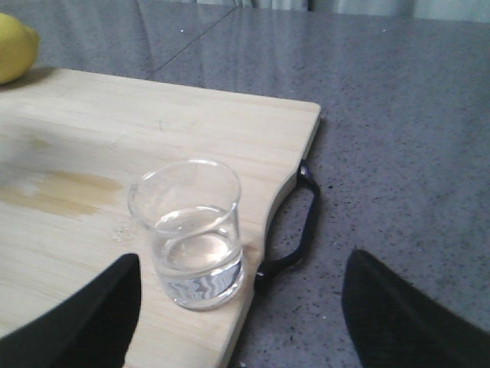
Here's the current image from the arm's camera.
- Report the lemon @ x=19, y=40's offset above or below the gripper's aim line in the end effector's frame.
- 6.5 cm up
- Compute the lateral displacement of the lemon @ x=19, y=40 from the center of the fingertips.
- 22.1 cm to the left
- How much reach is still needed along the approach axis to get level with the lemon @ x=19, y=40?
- around 29.9 cm
